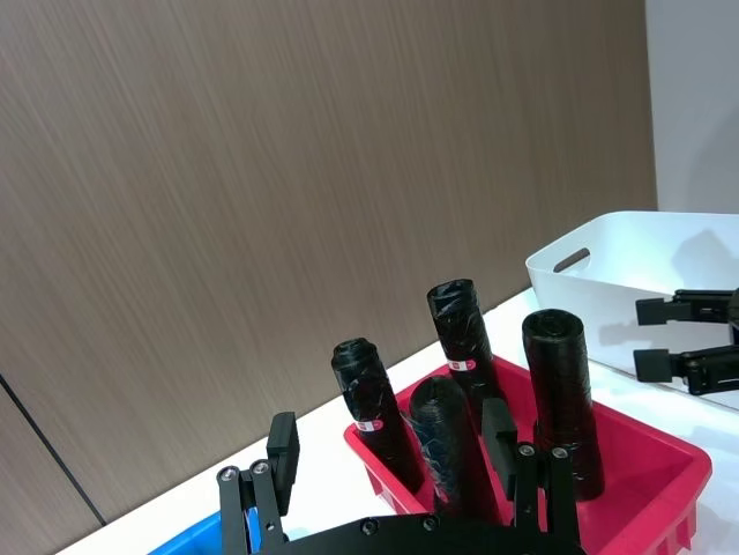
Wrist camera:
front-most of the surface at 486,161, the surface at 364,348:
surface at 364,348
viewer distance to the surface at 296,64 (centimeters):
51.8
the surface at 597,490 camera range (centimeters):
36.9
